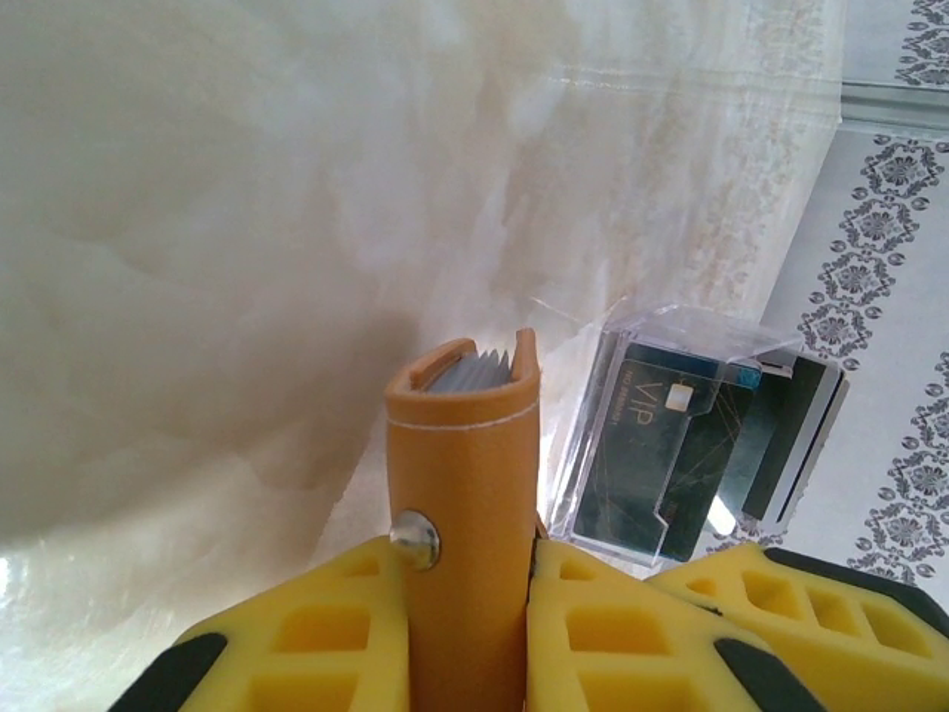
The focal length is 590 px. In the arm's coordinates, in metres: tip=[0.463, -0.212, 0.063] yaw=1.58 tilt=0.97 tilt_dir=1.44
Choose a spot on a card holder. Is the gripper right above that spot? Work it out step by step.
Card holder: at (463, 491)
Spot straight below the gripper: (287, 467)
Gap right in the picture ≈ -0.014 m, after correcting for the viewing angle (in raw pixels, the point is right of the landing spot)
Gap up in the picture ≈ 0.034 m, after correcting for the viewing angle (in raw pixels, the point is below the landing spot)
Picture right, in the arm's axes = (cos(yaw), sin(yaw)) = (cos(1.58), sin(1.58)) = (-0.009, 1.000)
Picture up, in the arm's axes = (-sin(yaw), cos(yaw)) = (-1.000, -0.009)
Move = gap right × picture right + gap up × picture up = -0.014 × (-0.009, 1.000) + 0.034 × (-1.000, -0.009) = (-0.034, -0.014) m
Target = tip + move = (0.463, -0.212) + (-0.034, -0.014) = (0.429, -0.226) m
Length of the move = √((-0.034)² + (-0.014)²) = 0.037 m
Lined up (within 0.02 m)? 0.037 ≥ 0.02, so no
